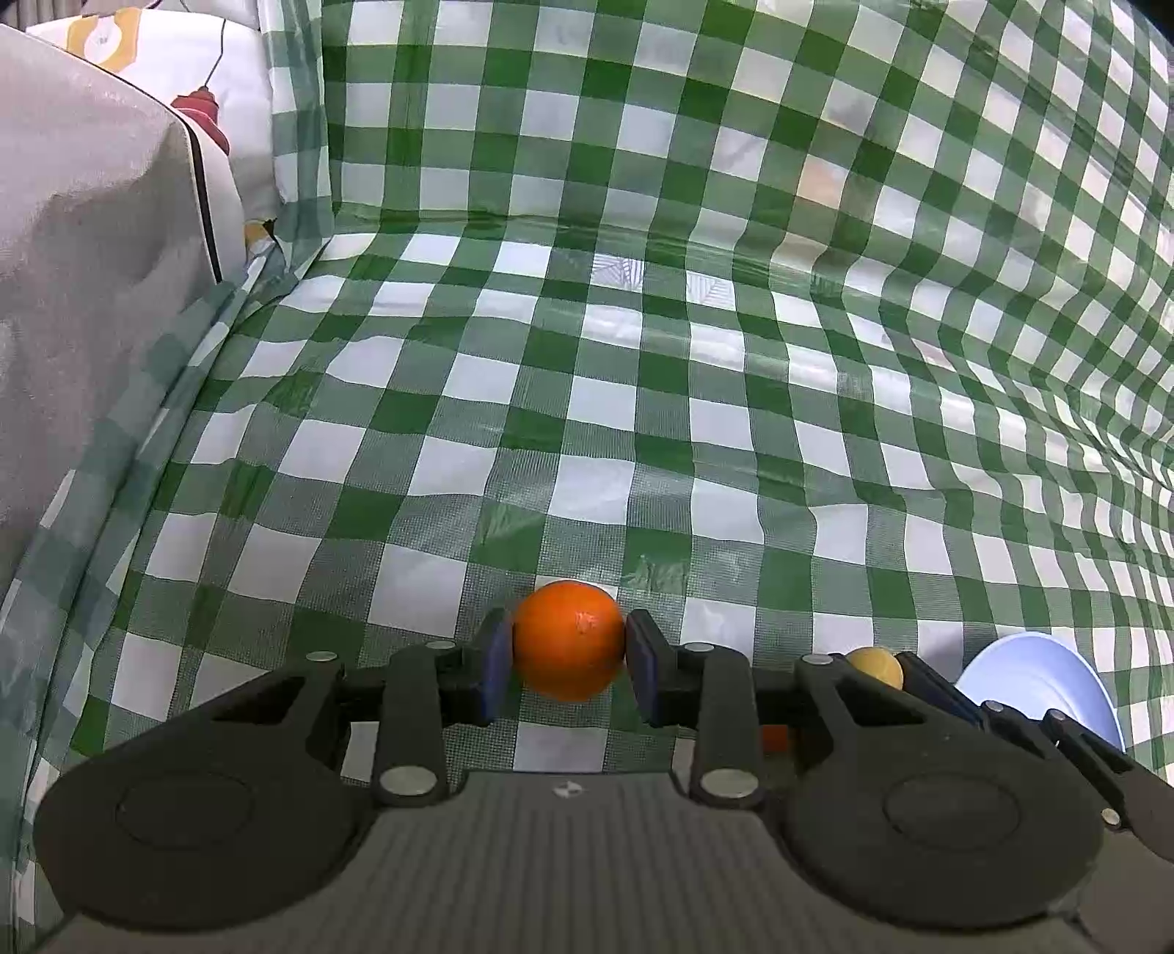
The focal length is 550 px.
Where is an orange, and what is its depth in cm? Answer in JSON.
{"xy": [569, 627], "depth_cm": 13.8}
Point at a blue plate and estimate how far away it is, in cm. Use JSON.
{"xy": [1012, 667], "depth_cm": 19.1}
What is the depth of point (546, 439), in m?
0.239
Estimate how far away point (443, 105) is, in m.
0.262
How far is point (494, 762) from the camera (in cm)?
16.4
